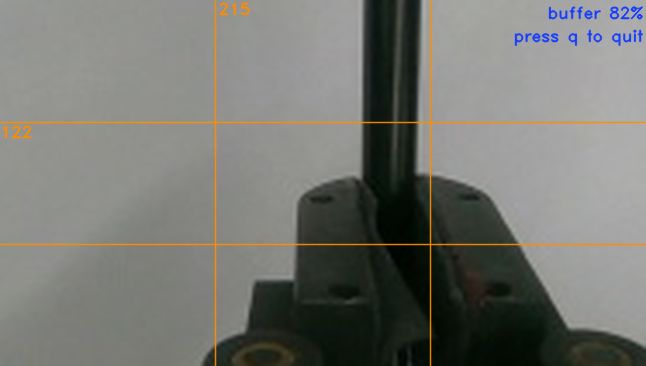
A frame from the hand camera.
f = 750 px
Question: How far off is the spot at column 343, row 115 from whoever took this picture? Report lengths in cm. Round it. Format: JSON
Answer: {"answer_cm": 18}

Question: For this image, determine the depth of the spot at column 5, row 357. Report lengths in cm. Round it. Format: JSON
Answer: {"answer_cm": 17}

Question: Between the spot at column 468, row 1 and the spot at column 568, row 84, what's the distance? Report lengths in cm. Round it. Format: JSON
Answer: {"answer_cm": 3}

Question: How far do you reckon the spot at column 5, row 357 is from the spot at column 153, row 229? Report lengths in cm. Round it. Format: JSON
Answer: {"answer_cm": 4}

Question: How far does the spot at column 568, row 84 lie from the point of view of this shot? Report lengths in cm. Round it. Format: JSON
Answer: {"answer_cm": 18}

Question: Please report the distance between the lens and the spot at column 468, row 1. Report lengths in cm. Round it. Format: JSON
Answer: {"answer_cm": 18}

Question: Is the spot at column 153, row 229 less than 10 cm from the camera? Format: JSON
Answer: {"answer": false}

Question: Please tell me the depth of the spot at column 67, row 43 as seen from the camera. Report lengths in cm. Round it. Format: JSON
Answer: {"answer_cm": 17}

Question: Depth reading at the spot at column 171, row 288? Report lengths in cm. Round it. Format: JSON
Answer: {"answer_cm": 17}

